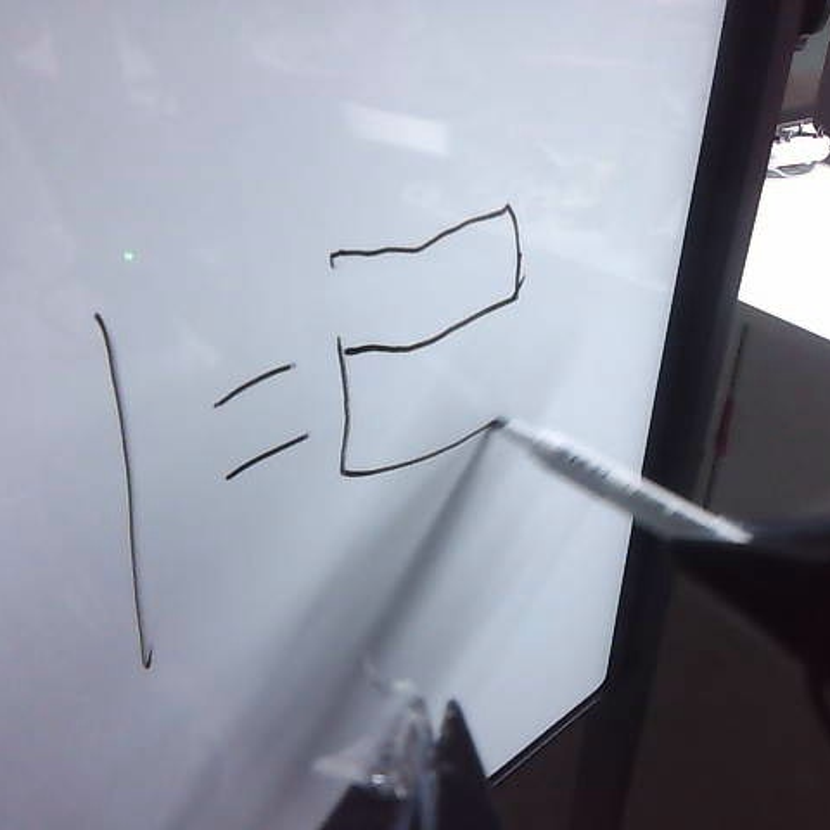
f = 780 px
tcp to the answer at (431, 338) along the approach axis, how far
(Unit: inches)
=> 8.0 inches
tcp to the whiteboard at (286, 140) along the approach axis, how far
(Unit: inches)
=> 6.4 inches
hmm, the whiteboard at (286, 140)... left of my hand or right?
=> left
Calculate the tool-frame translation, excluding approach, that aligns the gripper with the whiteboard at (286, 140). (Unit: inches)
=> 2.1 inches left / 1.6 inches up
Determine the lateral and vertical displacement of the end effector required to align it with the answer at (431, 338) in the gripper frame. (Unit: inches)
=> 0.8 inches left / 1.4 inches down
